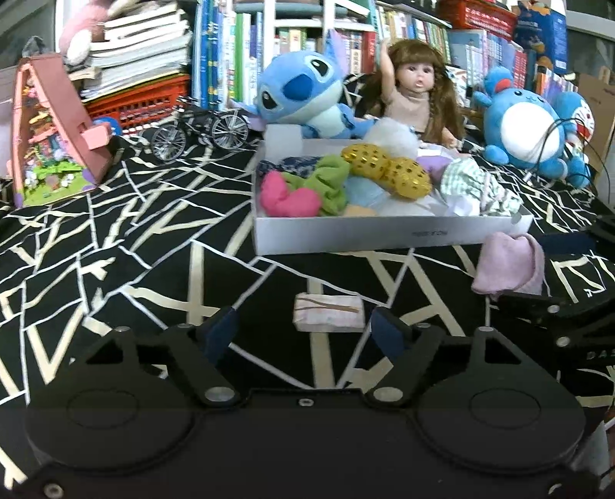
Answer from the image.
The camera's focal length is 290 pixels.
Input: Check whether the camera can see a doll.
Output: yep
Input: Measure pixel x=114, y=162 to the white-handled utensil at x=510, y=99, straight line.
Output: not visible
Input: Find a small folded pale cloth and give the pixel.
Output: x=328, y=313
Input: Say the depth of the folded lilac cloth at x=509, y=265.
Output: 0.182 metres
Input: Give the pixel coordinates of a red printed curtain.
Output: not found
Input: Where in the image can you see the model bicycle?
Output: x=199, y=131
